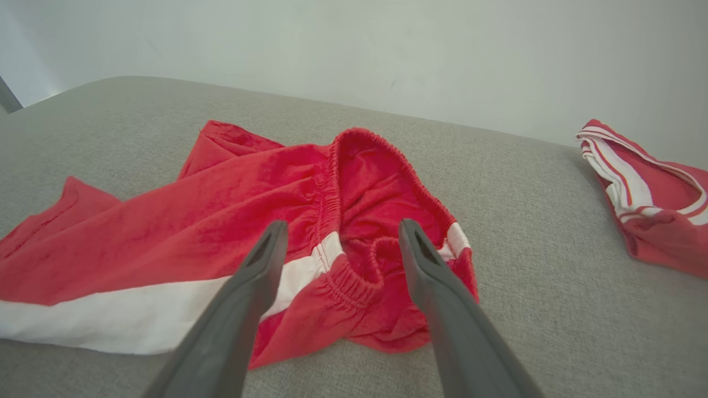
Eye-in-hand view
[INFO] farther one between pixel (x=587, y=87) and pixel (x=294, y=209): pixel (x=587, y=87)
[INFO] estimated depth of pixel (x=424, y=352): 15cm
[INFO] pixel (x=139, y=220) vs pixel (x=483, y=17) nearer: pixel (x=139, y=220)
